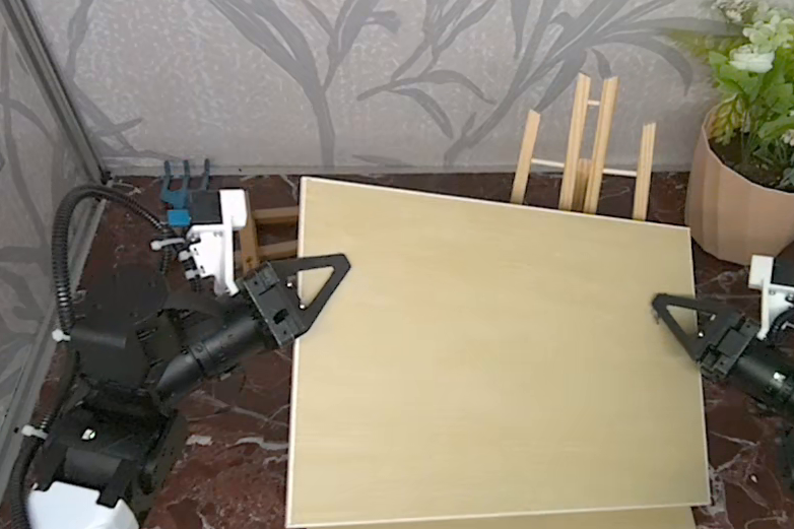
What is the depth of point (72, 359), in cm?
52.0
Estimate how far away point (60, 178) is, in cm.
118.5
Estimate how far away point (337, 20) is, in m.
1.057
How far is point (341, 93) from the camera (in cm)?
116.1
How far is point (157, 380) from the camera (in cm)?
53.6
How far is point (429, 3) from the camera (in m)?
1.040
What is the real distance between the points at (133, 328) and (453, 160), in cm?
83.8
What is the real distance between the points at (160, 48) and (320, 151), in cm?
29.7
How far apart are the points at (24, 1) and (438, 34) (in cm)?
56.2
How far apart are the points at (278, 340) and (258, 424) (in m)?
0.408
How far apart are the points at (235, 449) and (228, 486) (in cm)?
4.8
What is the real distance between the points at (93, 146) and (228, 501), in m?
0.638
